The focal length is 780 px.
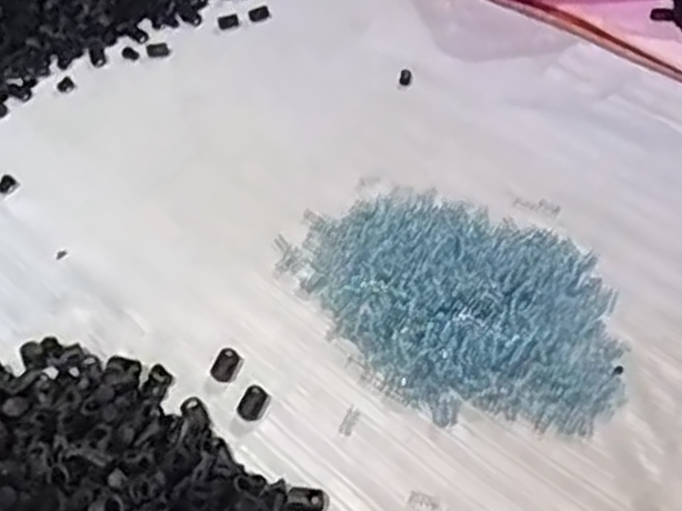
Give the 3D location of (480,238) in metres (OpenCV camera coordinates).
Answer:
(0.099, -0.012, 0.549)

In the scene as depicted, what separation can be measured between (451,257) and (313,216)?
0.111 meters

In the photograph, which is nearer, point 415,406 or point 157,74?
point 415,406

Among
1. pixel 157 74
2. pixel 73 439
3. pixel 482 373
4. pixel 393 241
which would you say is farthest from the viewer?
pixel 157 74

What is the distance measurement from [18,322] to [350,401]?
0.225m

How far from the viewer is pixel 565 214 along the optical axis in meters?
0.579

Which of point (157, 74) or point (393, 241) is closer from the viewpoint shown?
point (393, 241)

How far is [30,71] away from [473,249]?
16.69 inches

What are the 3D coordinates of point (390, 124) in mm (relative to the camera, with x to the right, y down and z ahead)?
(41, -107, 641)

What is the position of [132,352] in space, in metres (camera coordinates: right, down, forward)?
(-0.132, 0.062, 0.507)

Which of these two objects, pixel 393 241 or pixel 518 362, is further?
pixel 393 241

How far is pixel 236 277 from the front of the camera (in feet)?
1.796

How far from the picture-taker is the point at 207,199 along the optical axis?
0.603 metres

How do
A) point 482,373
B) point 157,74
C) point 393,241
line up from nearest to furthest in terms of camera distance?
point 482,373, point 393,241, point 157,74

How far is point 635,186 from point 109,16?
492 millimetres

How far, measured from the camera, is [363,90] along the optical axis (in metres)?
0.677

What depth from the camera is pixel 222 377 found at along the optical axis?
0.494 metres

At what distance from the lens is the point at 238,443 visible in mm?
467

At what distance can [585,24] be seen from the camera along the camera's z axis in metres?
0.747

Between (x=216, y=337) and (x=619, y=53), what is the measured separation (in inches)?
18.30

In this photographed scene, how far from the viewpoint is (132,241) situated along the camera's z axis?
0.574 meters

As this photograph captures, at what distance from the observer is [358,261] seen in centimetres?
54.0

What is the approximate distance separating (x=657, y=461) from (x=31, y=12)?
0.624 m
